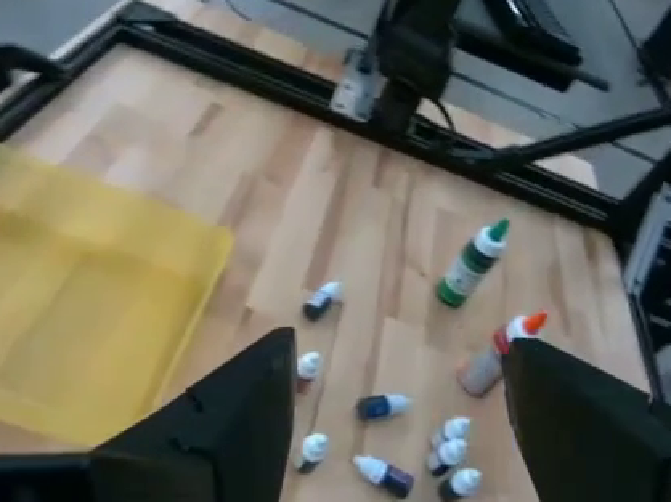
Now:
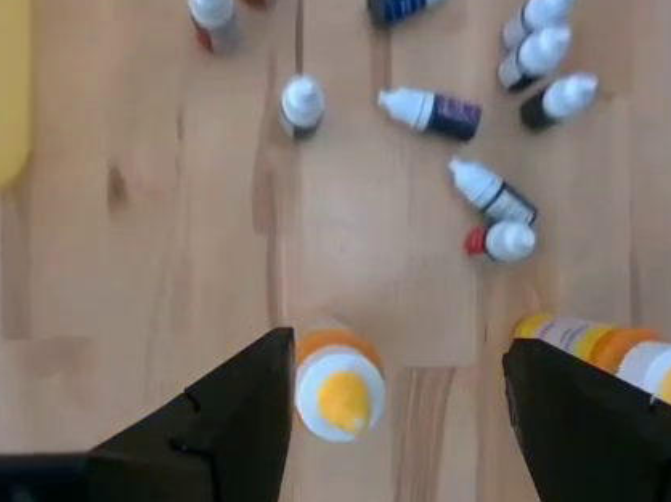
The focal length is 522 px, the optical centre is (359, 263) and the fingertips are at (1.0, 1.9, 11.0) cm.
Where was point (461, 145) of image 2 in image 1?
[399, 500]
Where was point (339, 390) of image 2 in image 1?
out of view
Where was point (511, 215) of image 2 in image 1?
out of view
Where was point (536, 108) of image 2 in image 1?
[447, 485]
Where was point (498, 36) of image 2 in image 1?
[428, 440]
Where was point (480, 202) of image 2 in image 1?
out of view
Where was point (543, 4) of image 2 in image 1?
[453, 426]
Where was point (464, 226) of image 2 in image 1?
out of view
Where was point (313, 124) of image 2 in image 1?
[317, 463]
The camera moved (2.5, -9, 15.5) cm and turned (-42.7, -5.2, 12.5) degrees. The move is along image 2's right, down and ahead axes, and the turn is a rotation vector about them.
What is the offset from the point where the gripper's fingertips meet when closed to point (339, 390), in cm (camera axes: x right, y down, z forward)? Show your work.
In image 1: out of view, so can't triangulate
Estimated depth ≈ 14.7 cm
Right of the camera = (x − centre x) × depth ÷ focal length = (339 − 359) × 14.7 ÷ 522 = -0.6 cm
Down from the camera = (y − centre y) × depth ÷ focal length = (390 − 263) × 14.7 ÷ 522 = 3.6 cm
From the fingertips = (right, down, depth) − fingertips = (-0.6, 3.6, 14.7) − (1.0, 1.9, 11.0) = (-1.6, 1.7, 3.7) cm
Between the fingers? no
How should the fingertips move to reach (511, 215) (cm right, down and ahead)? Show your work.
In image 1: out of view, so can't triangulate
Estimated depth ≈ 24.7 cm
Right of the camera = (x − centre x) × depth ÷ focal length = (511 − 359) × 24.7 ÷ 522 = 7.2 cm
Down from the camera = (y − centre y) × depth ÷ focal length = (215 − 263) × 24.7 ÷ 522 = -2.3 cm
From the fingertips = (right, down, depth) − fingertips = (7.2, -2.3, 24.7) − (1.0, 1.9, 11.0) = (6.2, -4.2, 13.7) cm
Between the fingers? no
